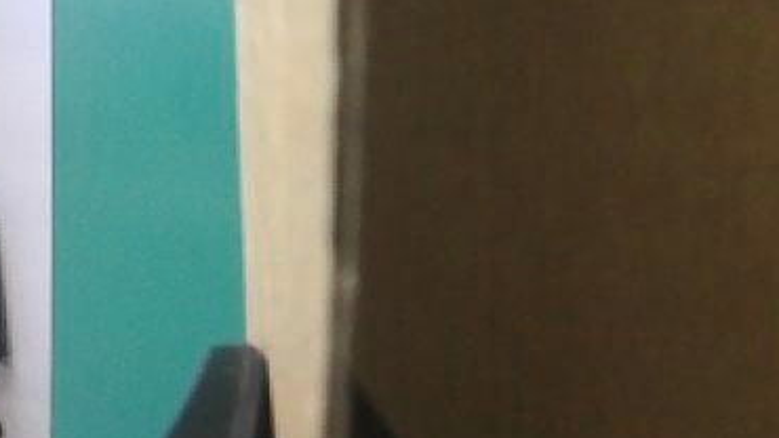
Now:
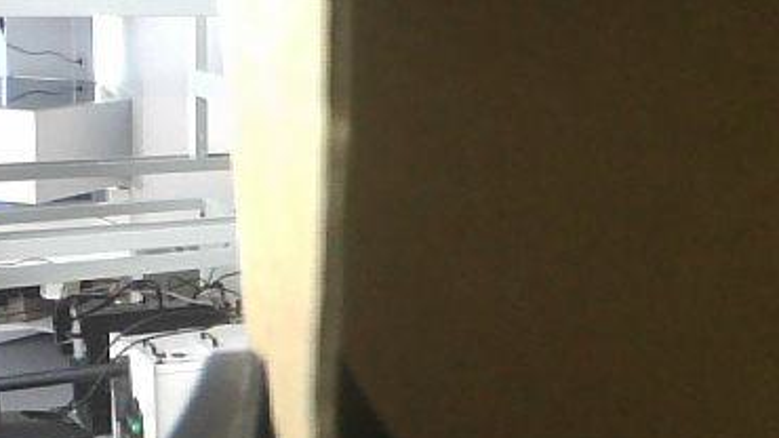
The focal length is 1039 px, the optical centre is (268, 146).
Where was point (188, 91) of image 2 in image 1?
out of view
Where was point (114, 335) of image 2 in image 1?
out of view
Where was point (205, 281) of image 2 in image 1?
out of view
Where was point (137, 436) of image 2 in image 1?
out of view
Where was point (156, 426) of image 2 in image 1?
out of view
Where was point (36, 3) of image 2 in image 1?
out of view
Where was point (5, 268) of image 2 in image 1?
out of view
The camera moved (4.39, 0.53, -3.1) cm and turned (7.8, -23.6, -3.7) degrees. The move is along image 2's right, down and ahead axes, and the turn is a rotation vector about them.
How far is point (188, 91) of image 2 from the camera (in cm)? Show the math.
In image 1: out of view, so can't triangulate
Estimated depth: about 347.0 cm
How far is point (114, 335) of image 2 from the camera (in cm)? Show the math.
In image 1: out of view, so can't triangulate
Estimated depth: about 246.4 cm
